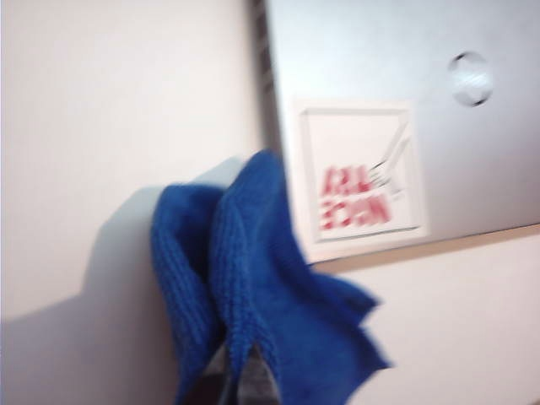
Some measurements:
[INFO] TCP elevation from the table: 12 centimetres
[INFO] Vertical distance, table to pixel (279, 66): 2 centimetres
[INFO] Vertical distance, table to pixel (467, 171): 2 centimetres
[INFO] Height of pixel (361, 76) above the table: 2 centimetres
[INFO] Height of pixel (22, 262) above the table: 0 centimetres
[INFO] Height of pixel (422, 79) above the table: 2 centimetres
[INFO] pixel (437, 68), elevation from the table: 2 centimetres
